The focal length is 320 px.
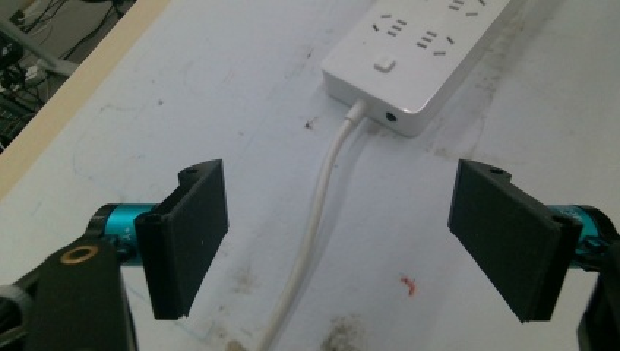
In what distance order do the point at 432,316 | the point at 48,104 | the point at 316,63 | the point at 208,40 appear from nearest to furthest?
the point at 432,316, the point at 316,63, the point at 208,40, the point at 48,104

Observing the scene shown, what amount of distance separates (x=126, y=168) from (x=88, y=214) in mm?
48

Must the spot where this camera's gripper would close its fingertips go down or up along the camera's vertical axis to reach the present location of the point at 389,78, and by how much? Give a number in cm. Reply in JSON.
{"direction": "up", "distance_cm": 7.5}

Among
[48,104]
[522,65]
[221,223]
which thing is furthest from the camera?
[48,104]

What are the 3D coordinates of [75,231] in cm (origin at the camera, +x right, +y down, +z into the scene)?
(-19.7, 4.7, 26.5)

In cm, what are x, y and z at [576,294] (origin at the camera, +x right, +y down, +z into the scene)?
(14.3, 6.4, 16.9)

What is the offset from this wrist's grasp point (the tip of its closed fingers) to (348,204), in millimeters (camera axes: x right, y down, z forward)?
(17, 12, 106)

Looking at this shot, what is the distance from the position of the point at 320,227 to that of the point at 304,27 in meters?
0.20

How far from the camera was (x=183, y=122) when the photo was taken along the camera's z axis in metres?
0.29

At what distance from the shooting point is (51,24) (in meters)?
1.76

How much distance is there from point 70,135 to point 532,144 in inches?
15.89

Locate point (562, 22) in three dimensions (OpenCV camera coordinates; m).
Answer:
(0.193, -0.117, 0.241)

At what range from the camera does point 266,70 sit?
29.1 cm

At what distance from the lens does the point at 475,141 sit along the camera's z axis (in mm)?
218

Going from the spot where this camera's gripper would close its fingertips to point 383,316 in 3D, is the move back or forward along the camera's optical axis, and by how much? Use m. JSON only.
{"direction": "forward", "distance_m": 0.072}

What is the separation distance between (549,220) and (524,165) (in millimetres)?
161

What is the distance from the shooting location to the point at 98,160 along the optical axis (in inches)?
11.55

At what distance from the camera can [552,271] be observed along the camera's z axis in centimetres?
6.9

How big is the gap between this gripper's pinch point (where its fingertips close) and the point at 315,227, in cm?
10.5

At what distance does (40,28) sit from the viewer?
176.7cm

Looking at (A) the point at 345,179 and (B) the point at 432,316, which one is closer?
(B) the point at 432,316

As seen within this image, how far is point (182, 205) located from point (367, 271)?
148mm

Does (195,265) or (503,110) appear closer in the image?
(195,265)

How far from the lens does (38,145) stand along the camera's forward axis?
0.34 metres

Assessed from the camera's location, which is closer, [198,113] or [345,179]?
[345,179]

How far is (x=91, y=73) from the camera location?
369mm

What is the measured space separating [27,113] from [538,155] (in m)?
1.75
